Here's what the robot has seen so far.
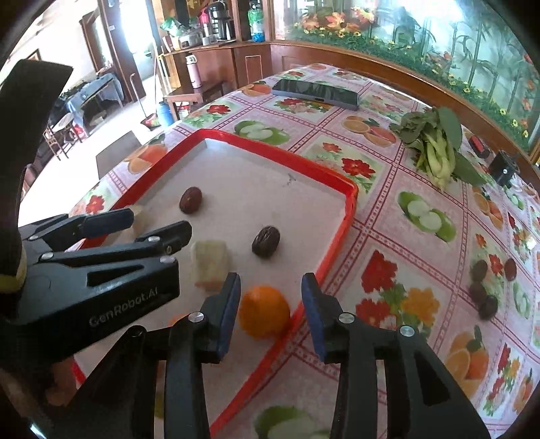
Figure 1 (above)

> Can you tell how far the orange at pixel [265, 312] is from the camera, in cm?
The camera is separated from the orange at pixel [265, 312] by 12 cm.
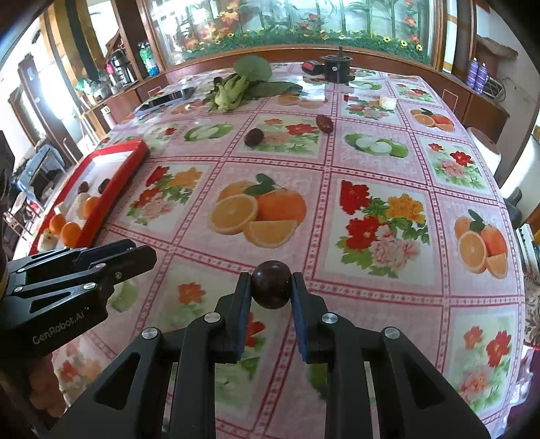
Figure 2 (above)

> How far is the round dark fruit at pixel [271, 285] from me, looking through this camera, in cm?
The distance from the camera to the round dark fruit at pixel [271, 285] is 11 cm.
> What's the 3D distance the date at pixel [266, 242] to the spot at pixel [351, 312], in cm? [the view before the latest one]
Measured point to point, the date at pixel [266, 242] and the spot at pixel [351, 312] are 9 cm apart.
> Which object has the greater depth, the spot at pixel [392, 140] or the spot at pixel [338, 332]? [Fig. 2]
When the spot at pixel [392, 140] and the spot at pixel [338, 332] are compared by camera distance, the farther is the spot at pixel [392, 140].
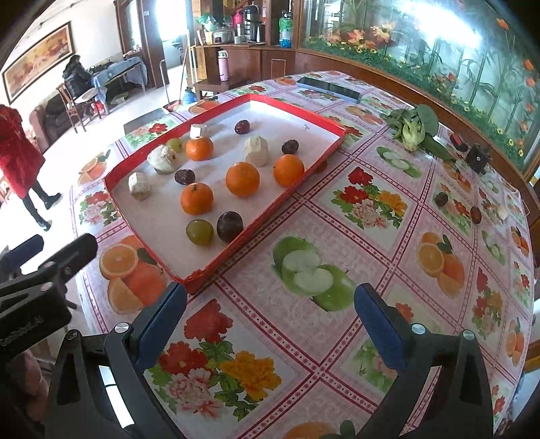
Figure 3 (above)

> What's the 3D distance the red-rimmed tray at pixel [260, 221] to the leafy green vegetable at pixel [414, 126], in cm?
Measured in 3D, the distance from the red-rimmed tray at pixel [260, 221] to the leafy green vegetable at pixel [414, 126] is 36 cm.
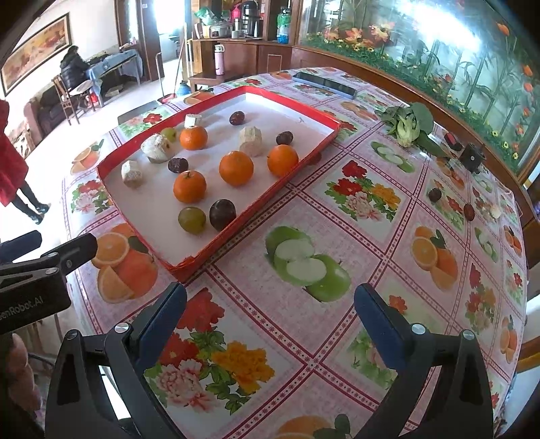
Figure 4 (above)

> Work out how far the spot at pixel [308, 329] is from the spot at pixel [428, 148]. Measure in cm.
Measured in 3D, the distance from the spot at pixel [308, 329] to the spot at pixel [428, 148] is 42 cm.
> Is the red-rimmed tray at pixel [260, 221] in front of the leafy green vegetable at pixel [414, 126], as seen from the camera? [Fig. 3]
Yes.
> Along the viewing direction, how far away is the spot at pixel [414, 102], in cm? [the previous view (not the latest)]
Measured from the camera, the spot at pixel [414, 102] is 81 cm away.
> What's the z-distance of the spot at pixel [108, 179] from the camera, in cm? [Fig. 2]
The scene depth at the spot at pixel [108, 179] is 24 cm.
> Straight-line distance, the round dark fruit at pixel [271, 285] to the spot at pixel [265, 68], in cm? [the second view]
As the crow flies, the round dark fruit at pixel [271, 285] to the spot at pixel [265, 68] is 44 cm.
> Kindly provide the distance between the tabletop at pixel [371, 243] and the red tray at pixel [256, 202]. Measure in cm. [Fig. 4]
Straight-line distance, the tabletop at pixel [371, 243] to the red tray at pixel [256, 202]: 12 cm.
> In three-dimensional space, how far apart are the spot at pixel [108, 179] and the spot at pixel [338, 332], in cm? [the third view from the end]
The straight-line distance between the spot at pixel [108, 179] and the spot at pixel [338, 332] is 34 cm.
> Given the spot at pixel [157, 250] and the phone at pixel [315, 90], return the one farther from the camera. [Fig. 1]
In terms of distance to the camera, between the spot at pixel [157, 250] and the phone at pixel [315, 90] the larger belongs to the phone at pixel [315, 90].
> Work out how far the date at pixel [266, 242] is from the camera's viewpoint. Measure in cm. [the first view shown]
Seen from the camera, the date at pixel [266, 242] lies at a depth of 16 cm.
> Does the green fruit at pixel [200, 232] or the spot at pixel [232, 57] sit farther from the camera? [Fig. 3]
Of the two, the green fruit at pixel [200, 232] and the spot at pixel [232, 57], the farther is the spot at pixel [232, 57].
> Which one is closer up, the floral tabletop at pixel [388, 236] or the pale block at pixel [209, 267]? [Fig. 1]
From the camera's viewpoint, the closer of the floral tabletop at pixel [388, 236] and the pale block at pixel [209, 267] is the pale block.
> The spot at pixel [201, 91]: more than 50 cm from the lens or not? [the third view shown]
Yes.
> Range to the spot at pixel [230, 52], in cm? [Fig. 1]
In camera coordinates, the spot at pixel [230, 52] has a depth of 95 cm.
